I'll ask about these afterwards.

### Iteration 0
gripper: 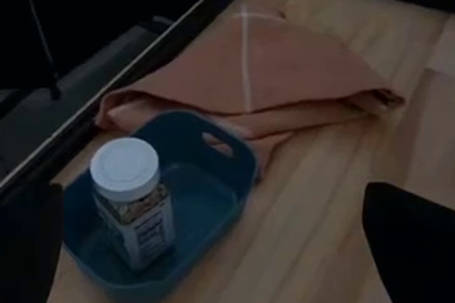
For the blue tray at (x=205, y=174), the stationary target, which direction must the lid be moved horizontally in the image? Right

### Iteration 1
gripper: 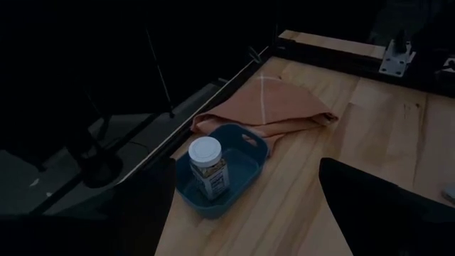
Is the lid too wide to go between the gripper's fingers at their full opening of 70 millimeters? No
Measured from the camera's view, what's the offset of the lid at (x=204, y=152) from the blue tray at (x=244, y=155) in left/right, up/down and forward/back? 61 millimeters left, then 18 millimeters up, then 119 millimeters back
